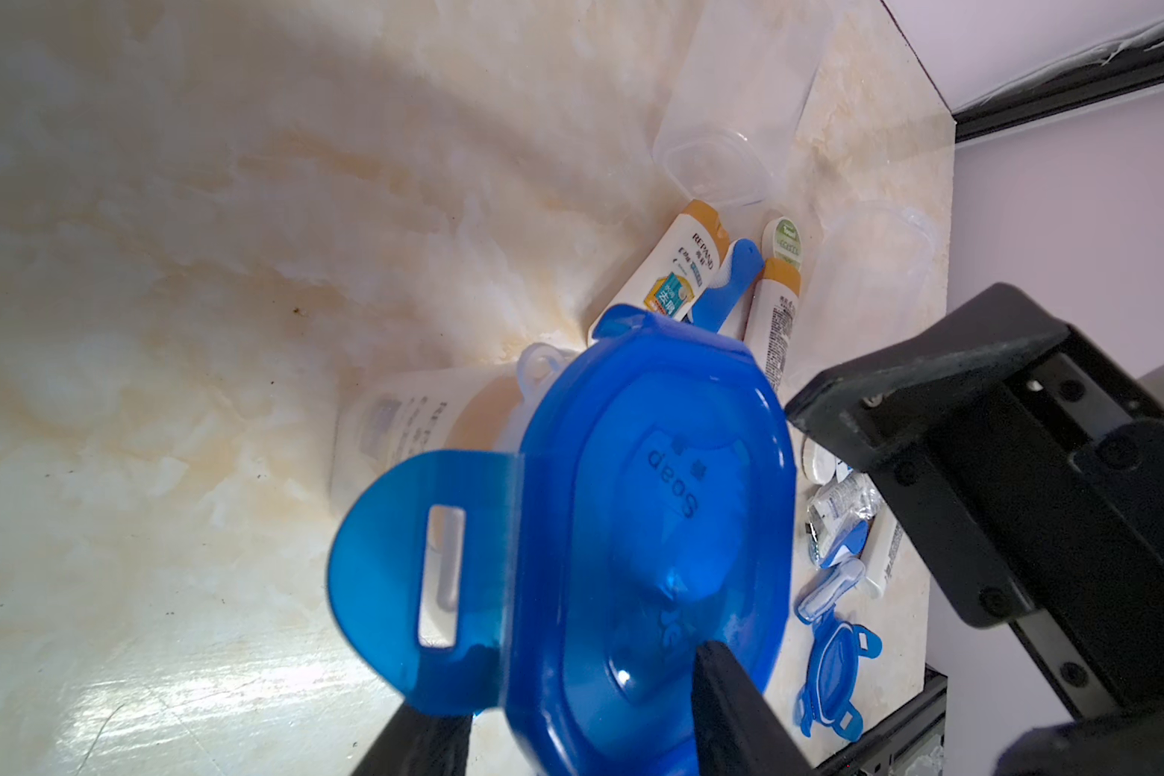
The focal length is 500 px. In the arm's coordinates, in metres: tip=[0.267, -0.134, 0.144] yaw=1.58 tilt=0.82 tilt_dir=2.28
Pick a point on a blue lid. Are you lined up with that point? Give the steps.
Blue lid: at (644, 551)
Going straight down, the gripper lands at: (577, 674)
Gap right in the image ≈ 0.007 m
Gap up in the image ≈ 0.023 m
Image right, in the arm's axes = (cos(yaw), sin(yaw)) = (cos(1.58), sin(1.58)) = (-0.009, 1.000)
Image up, in the arm's axes = (-sin(yaw), cos(yaw)) = (-1.000, -0.009)
Move = gap right × image right + gap up × image up = 0.007 × (-0.009, 1.000) + 0.023 × (-1.000, -0.009) = (-0.023, 0.007) m
New position = tip + move = (0.267, -0.134) + (-0.023, 0.007) = (0.244, -0.127) m
Distance to move = √((-0.023)² + 0.007²) = 0.024 m
Lined up (within 0.02 m)? 0.024 ≥ 0.02, so no
